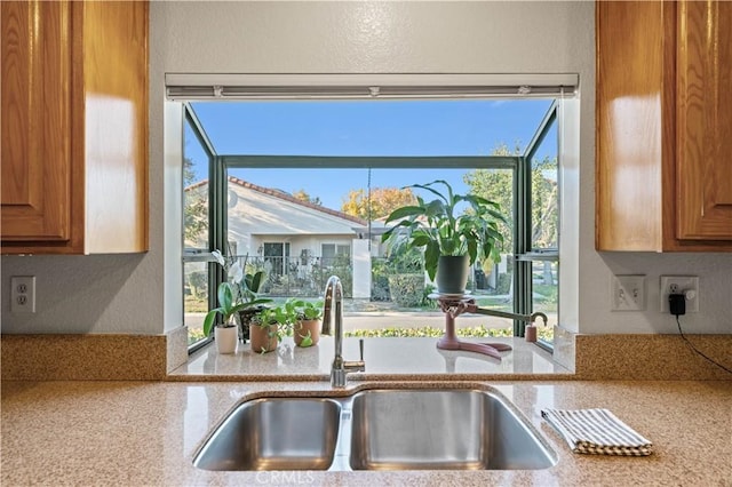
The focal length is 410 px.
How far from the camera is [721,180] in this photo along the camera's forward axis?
0.96 m

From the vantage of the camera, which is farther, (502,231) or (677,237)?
(502,231)

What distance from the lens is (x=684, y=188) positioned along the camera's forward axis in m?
0.97

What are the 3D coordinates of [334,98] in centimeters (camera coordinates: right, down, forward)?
(-10, -48, 135)

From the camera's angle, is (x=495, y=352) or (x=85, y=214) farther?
(x=495, y=352)

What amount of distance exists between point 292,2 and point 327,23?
0.13 m

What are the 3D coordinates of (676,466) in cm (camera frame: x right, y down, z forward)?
(60, 43, 79)

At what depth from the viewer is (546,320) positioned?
1.46 metres

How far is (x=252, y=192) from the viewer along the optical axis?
5.88 feet

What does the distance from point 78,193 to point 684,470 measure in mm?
1412

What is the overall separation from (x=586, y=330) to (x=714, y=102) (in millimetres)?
711

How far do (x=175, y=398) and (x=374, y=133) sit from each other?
4.13ft

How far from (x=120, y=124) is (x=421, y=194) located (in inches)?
44.4

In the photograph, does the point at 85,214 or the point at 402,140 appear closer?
the point at 85,214

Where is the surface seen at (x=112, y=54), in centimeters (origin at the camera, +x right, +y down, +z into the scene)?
(-69, -51, 111)

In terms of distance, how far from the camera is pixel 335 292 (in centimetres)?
121

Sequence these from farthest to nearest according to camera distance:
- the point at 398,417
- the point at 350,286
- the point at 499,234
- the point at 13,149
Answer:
the point at 350,286, the point at 499,234, the point at 398,417, the point at 13,149

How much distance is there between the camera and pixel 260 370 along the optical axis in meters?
1.30

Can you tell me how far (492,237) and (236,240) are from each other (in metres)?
1.08

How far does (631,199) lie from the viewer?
1.11 metres

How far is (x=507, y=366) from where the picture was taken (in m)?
1.35

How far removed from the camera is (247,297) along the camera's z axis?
5.42 feet

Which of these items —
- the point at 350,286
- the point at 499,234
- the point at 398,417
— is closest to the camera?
the point at 398,417
